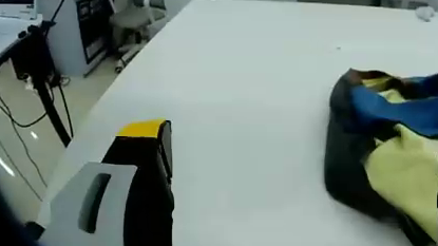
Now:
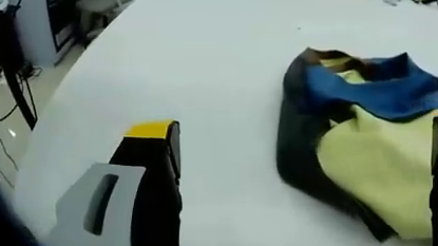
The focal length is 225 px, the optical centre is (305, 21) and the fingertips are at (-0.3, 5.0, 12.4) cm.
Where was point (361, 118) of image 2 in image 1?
[405, 137]
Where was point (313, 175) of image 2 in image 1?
[363, 192]
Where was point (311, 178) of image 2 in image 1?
[361, 194]
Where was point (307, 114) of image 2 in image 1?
[353, 133]
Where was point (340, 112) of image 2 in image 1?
[385, 131]
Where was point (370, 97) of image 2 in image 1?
[412, 116]
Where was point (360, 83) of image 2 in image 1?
[401, 102]
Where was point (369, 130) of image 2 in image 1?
[413, 147]
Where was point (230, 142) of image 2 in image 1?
[278, 160]
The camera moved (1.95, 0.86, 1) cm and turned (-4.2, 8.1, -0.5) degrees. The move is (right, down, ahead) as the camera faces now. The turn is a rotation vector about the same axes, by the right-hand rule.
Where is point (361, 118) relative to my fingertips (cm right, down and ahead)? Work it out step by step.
Match in image 1: (405, 137)
Lens distortion: too large to triangulate
Depth by eye ≈ 22.3 cm
Right of the camera ≈ 6.1 cm
Down from the camera ≈ 10.6 cm
From the fingertips = (right, down, depth) − fingertips = (6.1, 10.6, 22.3) − (-0.3, 5.0, 12.4) = (6.4, 5.6, 9.9) cm
Between the fingers? no
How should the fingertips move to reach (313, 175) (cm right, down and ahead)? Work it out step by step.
Match in image 1: (363, 192)
Lens distortion: too large to triangulate
Depth by eye ≈ 16.3 cm
Right of the camera ≈ 0.7 cm
Down from the camera ≈ 13.6 cm
From the fingertips = (right, down, depth) − fingertips = (0.7, 13.6, 16.3) − (-0.3, 5.0, 12.4) = (1.0, 8.6, 3.9) cm
Between the fingers? no
